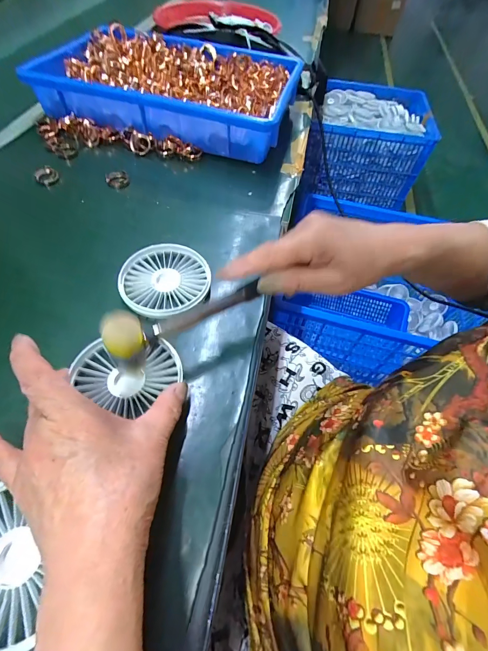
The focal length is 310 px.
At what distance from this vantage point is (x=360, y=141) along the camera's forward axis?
119.4cm

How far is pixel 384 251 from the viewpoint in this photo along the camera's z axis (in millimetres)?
237

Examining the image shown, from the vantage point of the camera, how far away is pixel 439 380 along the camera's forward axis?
0.661 ft

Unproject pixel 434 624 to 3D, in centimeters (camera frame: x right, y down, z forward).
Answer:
(8.3, 13.1, 13.4)

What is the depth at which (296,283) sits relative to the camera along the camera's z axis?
24.6 cm

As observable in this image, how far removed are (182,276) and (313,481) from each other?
0.727ft

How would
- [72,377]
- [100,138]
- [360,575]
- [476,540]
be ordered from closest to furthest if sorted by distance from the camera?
1. [476,540]
2. [360,575]
3. [72,377]
4. [100,138]

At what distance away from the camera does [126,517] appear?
6.07 inches

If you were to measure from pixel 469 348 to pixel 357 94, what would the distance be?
1498 millimetres

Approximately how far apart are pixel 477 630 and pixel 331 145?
138.0 cm

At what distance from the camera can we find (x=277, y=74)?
0.47m

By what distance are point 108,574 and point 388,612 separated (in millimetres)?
131

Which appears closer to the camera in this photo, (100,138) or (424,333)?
(100,138)

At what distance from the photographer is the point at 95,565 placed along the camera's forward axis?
0.460 feet

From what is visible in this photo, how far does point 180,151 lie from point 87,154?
0.424 ft

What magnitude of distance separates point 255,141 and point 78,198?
0.771 feet

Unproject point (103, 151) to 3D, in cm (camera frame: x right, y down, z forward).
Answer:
(-19.6, -24.3, 42.7)

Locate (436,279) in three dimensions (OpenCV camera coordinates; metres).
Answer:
(0.185, -0.044, 0.293)

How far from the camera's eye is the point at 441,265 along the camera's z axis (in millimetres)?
271

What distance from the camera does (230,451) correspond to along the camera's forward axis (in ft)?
0.78

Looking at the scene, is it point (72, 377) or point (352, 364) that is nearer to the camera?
point (72, 377)

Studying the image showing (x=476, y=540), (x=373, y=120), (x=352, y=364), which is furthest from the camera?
(x=373, y=120)

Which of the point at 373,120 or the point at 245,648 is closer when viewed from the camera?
the point at 245,648
